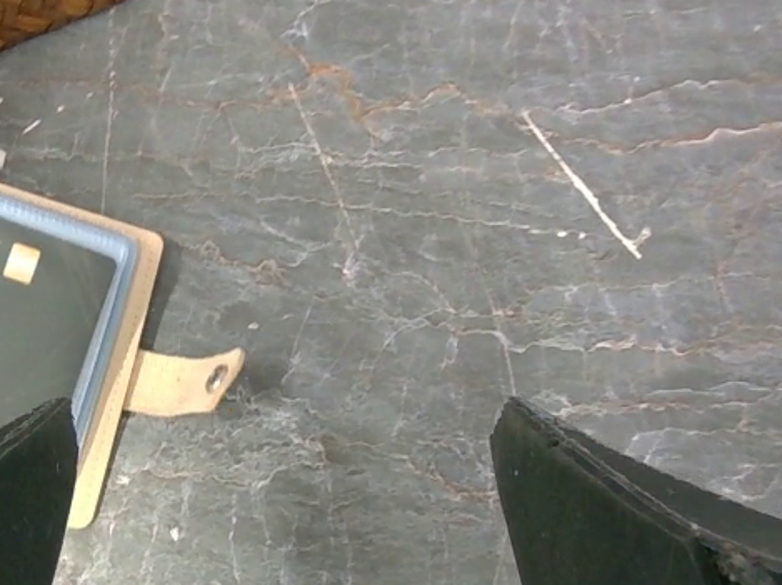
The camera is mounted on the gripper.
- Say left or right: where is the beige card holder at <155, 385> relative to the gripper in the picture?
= left
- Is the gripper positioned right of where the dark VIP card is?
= Yes.
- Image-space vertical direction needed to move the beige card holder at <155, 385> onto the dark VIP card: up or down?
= up
